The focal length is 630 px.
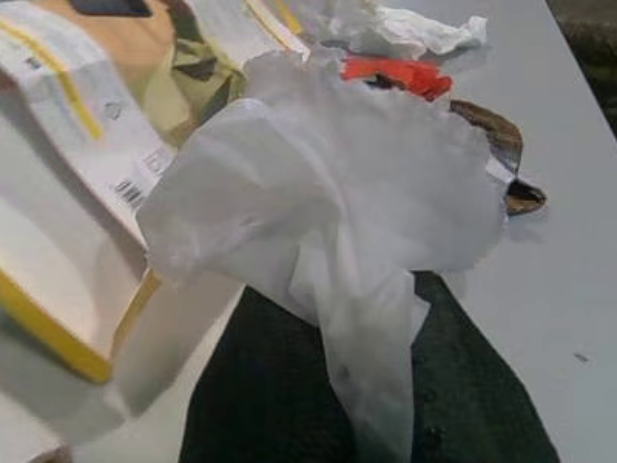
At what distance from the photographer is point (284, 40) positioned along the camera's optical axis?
0.29m

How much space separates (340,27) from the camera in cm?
35.9

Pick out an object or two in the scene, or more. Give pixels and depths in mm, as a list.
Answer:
- white tissue (323, 187): 77 mm

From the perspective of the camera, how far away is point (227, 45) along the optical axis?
246 mm

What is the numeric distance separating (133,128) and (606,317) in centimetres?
16.0

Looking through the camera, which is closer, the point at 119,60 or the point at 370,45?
the point at 119,60

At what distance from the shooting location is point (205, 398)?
6.6cm

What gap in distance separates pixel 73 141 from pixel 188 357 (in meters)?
0.07

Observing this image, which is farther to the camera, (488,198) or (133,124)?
(133,124)

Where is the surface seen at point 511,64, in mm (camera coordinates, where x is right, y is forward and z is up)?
(107, 334, 89)

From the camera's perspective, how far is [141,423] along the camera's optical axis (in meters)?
0.17

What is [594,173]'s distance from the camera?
0.846ft

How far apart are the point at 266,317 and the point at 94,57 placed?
0.15 m

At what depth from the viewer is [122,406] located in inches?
6.95

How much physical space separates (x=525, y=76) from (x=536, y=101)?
0.02 meters

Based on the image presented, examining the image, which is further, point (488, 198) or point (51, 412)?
point (51, 412)

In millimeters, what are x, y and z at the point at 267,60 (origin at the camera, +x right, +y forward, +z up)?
(-7, 102, 28)

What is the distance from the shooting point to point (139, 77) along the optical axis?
205 mm
